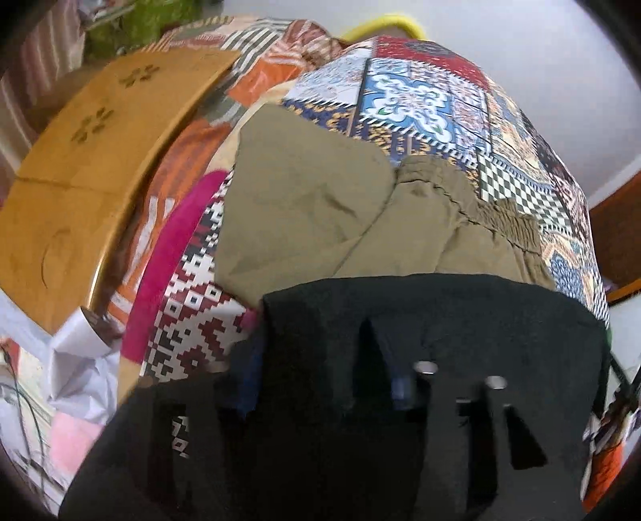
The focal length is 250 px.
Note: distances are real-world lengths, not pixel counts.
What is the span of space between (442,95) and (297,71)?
0.34 meters

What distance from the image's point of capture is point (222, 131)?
0.31m

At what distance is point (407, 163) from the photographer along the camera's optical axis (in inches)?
7.68

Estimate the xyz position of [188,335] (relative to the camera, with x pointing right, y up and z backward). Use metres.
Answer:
(-0.078, -0.044, -0.125)

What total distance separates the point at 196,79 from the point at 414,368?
425 mm

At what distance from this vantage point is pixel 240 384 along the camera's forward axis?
0.07m

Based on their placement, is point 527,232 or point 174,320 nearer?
point 174,320

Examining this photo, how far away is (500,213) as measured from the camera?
0.20m

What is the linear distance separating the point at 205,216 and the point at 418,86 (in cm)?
34.1

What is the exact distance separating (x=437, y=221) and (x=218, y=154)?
20.5 cm

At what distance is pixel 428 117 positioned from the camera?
26.6 centimetres

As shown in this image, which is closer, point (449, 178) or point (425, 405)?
point (425, 405)

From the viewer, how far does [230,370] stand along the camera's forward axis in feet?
0.24

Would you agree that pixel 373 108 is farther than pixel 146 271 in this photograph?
Yes

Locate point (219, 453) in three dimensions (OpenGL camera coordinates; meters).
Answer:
(-0.025, -0.047, -0.042)

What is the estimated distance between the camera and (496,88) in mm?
337

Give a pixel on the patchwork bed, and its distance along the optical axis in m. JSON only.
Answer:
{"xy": [421, 96], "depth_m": 0.273}

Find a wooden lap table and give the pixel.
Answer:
(80, 168)

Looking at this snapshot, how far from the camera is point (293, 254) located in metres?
0.13
